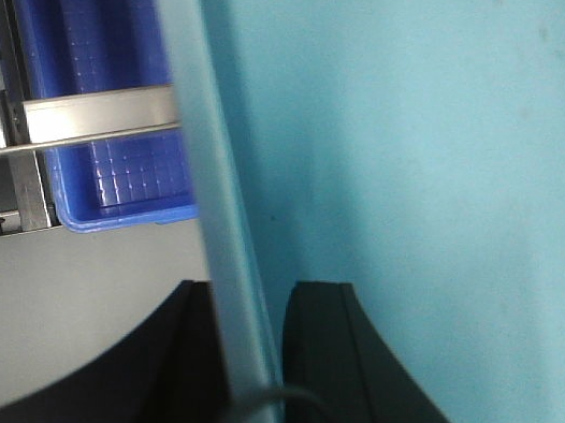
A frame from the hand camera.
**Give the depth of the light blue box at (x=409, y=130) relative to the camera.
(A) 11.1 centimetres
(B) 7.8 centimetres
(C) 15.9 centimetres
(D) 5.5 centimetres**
C

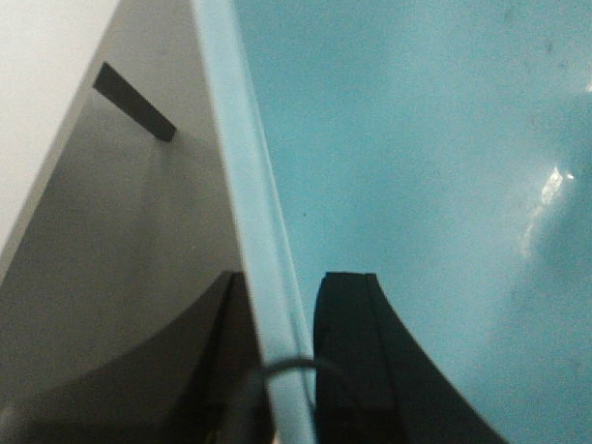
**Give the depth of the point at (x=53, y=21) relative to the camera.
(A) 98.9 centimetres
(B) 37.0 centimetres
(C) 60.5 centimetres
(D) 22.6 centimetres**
B

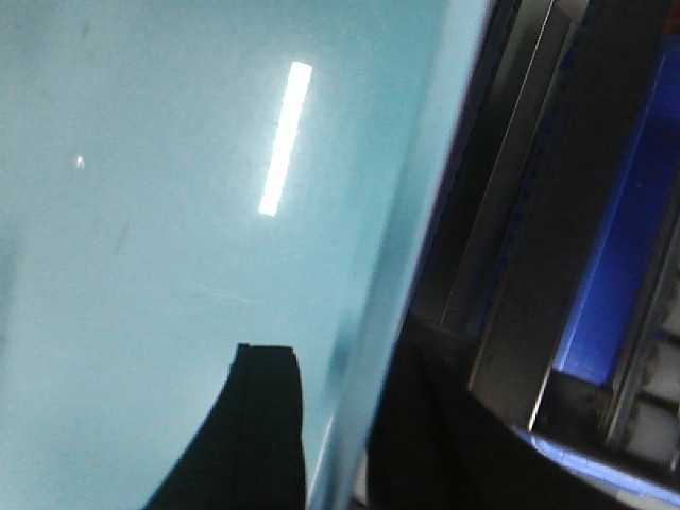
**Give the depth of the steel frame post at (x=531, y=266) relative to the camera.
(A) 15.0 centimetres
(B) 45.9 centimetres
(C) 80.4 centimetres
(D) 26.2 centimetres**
D

